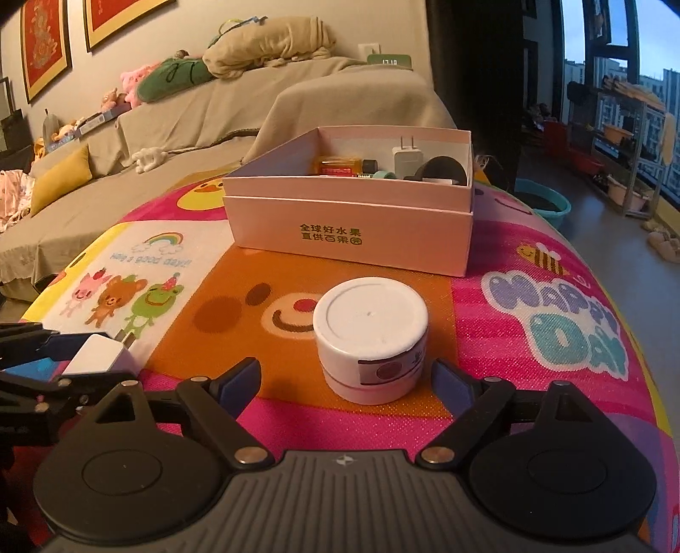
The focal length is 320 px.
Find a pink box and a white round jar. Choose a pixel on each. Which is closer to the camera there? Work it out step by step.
Pink box: at (414, 225), depth ≈ 20.6 cm
White round jar: at (369, 321), depth ≈ 14.2 cm
Compare the depths: 14.2 < 20.6
Closer: white round jar
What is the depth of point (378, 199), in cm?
20.5
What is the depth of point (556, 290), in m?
0.201
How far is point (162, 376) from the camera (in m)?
0.172
